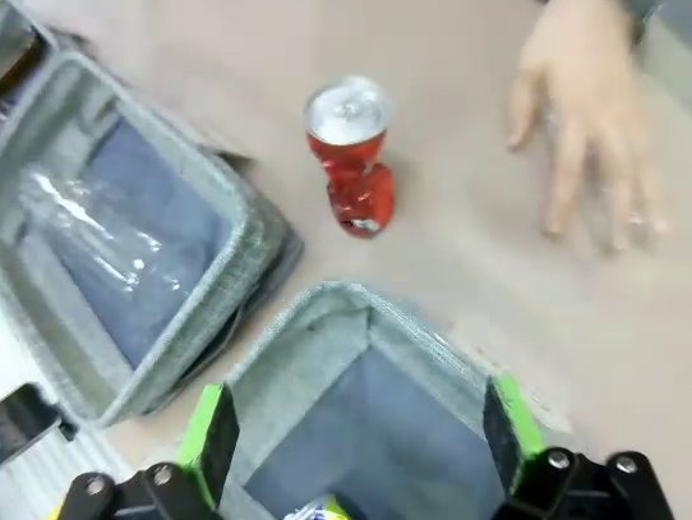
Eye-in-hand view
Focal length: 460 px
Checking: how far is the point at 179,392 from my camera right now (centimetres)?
36.8 centimetres, roughly.

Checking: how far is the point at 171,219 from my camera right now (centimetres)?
40.1 centimetres, roughly.

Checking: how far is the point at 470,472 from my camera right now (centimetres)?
30.6 centimetres, roughly.

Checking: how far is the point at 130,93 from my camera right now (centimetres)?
32.2 centimetres, roughly.

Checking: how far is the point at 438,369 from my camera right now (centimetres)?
31.9 centimetres, roughly.

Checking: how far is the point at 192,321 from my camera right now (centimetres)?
30.2 centimetres, roughly.

